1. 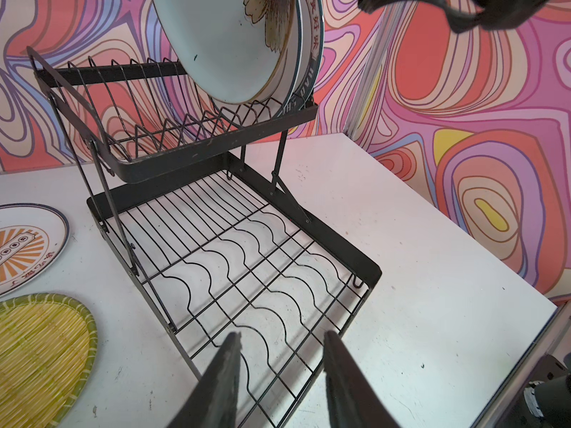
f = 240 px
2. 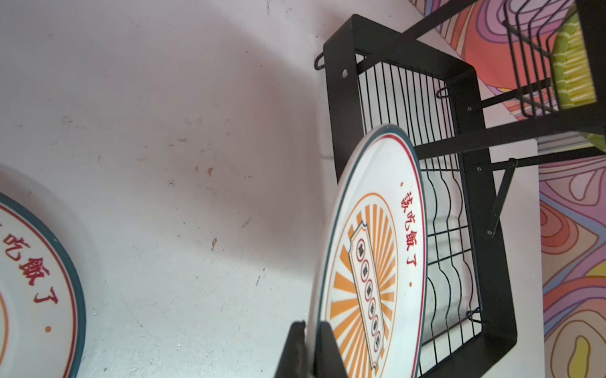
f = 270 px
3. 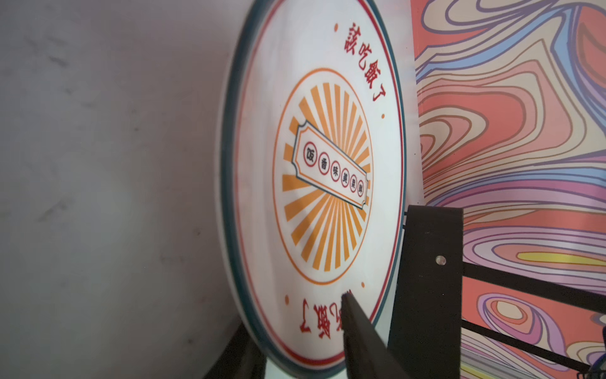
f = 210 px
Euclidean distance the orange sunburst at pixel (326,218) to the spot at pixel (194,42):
0.092m
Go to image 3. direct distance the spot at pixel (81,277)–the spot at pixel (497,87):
0.505m
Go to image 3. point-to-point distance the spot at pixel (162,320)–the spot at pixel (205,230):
0.027m
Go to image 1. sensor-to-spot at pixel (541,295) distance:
0.516m
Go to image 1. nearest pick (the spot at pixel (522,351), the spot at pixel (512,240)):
the spot at pixel (522,351)
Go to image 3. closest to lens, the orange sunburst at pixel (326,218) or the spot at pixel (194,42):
the spot at pixel (194,42)
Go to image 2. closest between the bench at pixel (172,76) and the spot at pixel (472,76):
the bench at pixel (172,76)
